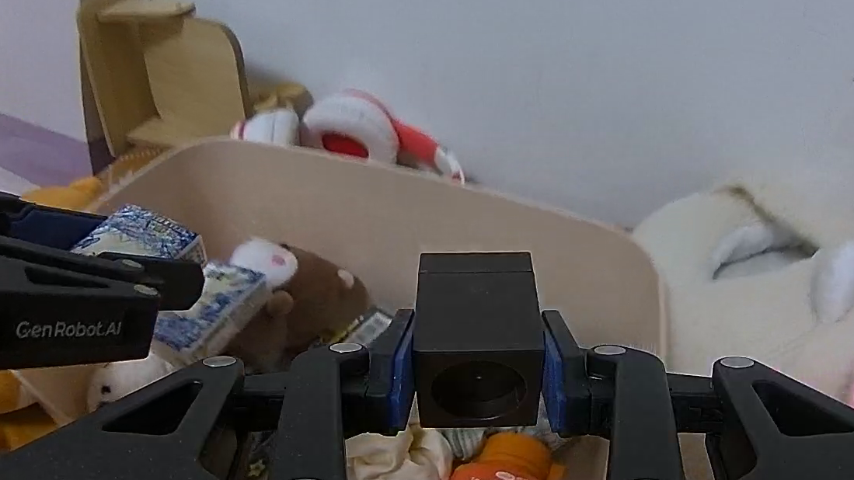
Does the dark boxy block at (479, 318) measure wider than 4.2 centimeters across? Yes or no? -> no
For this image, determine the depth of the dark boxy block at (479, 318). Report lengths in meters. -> 0.126 meters
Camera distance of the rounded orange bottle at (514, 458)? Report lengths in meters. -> 0.264 meters
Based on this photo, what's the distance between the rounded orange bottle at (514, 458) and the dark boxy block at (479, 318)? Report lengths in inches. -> 6.8 inches
